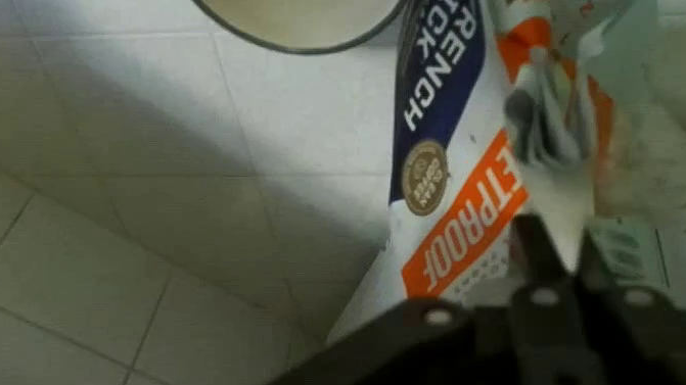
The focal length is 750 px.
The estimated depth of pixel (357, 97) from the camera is 441 mm.
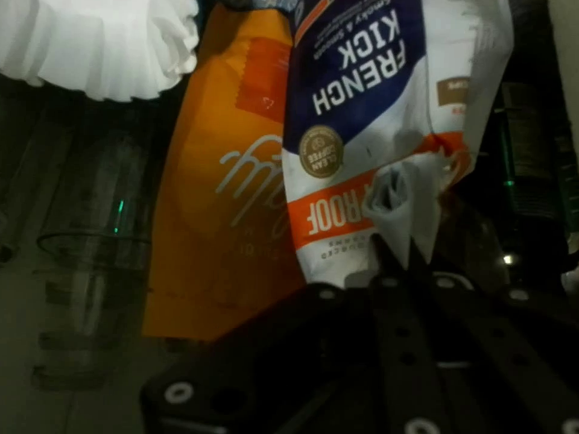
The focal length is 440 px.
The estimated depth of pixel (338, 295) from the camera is 120 mm.
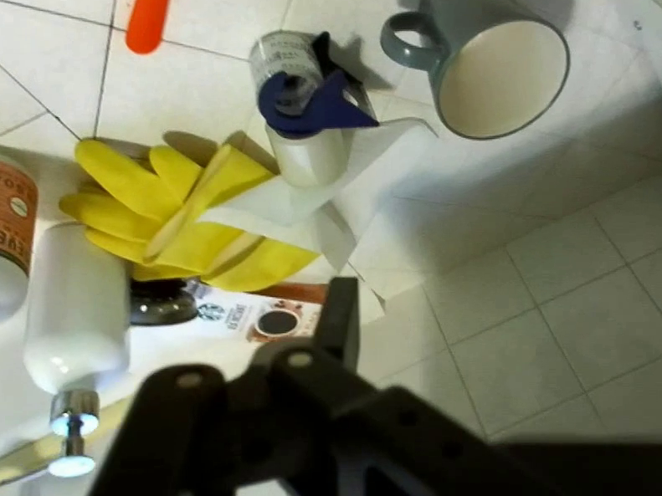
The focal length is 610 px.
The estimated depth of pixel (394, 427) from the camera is 89 mm.
